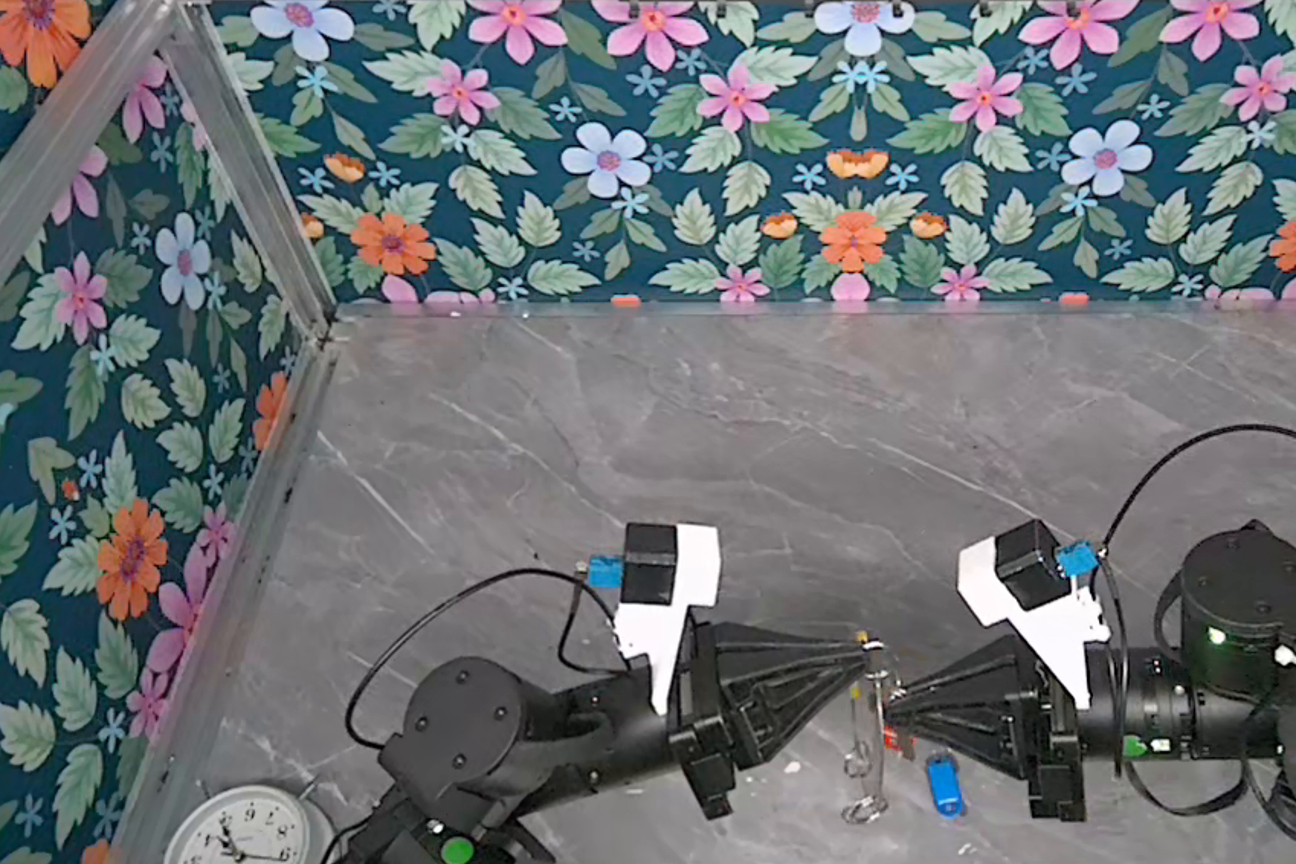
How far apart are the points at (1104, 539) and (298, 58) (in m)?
0.875
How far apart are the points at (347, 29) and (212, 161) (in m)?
0.198
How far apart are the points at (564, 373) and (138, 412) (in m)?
0.390
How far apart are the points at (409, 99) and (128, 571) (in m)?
0.488
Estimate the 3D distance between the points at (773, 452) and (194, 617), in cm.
56.4
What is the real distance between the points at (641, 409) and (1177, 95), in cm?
60.9
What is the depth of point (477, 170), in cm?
113.0
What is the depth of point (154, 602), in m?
0.985
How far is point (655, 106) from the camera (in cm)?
107.5
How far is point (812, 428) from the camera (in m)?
1.133
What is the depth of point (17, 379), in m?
0.820
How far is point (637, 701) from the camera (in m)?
0.574
